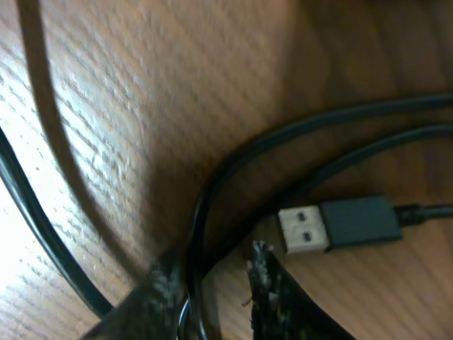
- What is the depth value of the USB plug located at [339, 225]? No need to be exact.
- about 4 inches
